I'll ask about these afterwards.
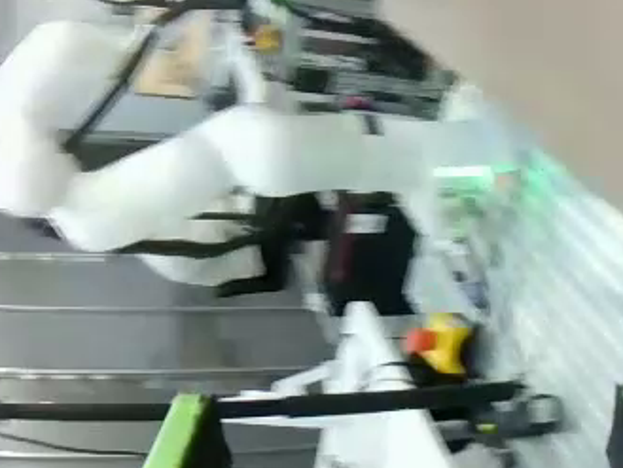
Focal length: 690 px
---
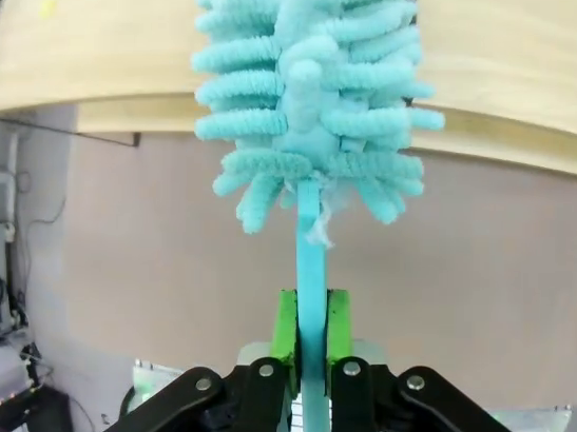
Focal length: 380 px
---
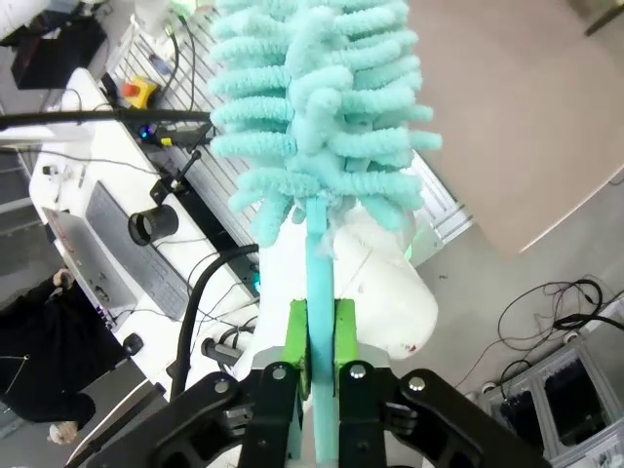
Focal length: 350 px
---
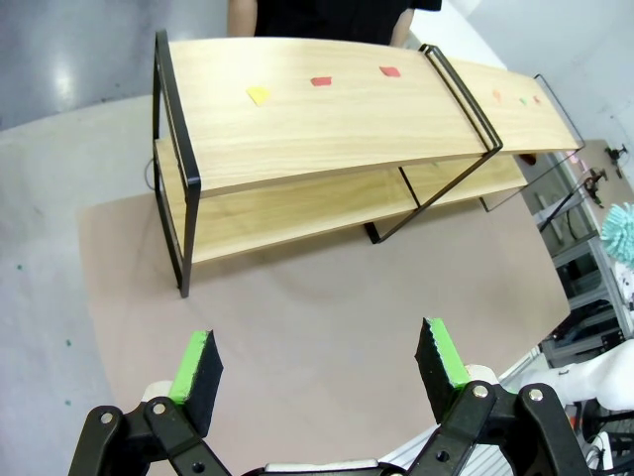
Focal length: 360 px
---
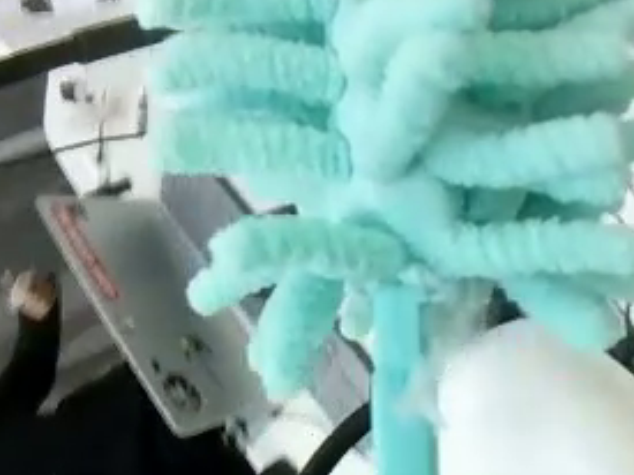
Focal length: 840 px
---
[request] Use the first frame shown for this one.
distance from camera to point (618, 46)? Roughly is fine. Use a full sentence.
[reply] The estimated depth of point (618, 46) from the camera is 53 centimeters.
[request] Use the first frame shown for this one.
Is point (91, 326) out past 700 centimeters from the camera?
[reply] No
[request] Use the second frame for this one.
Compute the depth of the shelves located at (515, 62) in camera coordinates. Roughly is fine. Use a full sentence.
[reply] The photo places the shelves located at (515, 62) at a depth of 21 centimeters.
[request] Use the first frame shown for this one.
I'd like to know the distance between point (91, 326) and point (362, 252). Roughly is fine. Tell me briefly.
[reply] Point (91, 326) and point (362, 252) sit about 220 centimeters from each other.
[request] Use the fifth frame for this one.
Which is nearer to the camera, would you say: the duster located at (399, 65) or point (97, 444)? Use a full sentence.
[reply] Of the two, the duster located at (399, 65) and point (97, 444), the one nearest the camera is the duster located at (399, 65).
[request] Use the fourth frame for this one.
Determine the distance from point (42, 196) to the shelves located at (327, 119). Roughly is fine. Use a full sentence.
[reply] distance from point (42, 196) to the shelves located at (327, 119) is roughly 148 centimeters
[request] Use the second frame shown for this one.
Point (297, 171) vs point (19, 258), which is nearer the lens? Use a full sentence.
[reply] The nearer to the camera, of point (297, 171) and point (19, 258), is point (297, 171).
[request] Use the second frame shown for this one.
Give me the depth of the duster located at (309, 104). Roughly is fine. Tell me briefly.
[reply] The depth of the duster located at (309, 104) is 9 centimeters.
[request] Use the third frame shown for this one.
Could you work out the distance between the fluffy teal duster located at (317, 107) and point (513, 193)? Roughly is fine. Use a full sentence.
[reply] The straight-line distance between the fluffy teal duster located at (317, 107) and point (513, 193) is 57 centimeters.
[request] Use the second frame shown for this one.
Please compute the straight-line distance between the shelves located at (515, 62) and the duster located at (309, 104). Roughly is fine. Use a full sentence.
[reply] In the real scene, the shelves located at (515, 62) and the duster located at (309, 104) are separated by 21 centimeters, point to point.
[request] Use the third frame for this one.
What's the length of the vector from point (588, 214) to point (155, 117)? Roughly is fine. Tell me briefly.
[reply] The distance of point (588, 214) from point (155, 117) is about 157 centimeters.
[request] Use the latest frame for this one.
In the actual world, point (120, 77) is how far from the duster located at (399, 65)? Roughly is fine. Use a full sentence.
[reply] A straight line from point (120, 77) to the duster located at (399, 65) would be 105 centimeters long.
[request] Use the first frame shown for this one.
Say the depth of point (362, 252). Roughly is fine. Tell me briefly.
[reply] Point (362, 252) appears at a camera distance of 254 centimeters.
